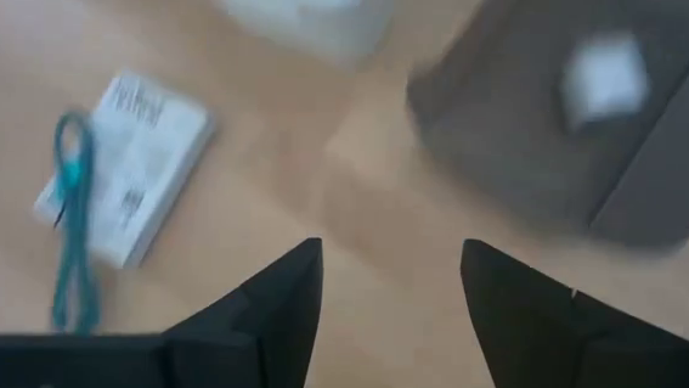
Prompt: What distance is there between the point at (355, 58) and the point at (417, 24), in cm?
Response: 5.2 cm.

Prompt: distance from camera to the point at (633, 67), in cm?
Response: 21.8 cm.

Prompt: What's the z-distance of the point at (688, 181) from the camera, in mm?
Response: 233 mm.

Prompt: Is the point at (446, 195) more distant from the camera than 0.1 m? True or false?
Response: True.

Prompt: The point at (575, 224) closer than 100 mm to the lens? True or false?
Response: False.

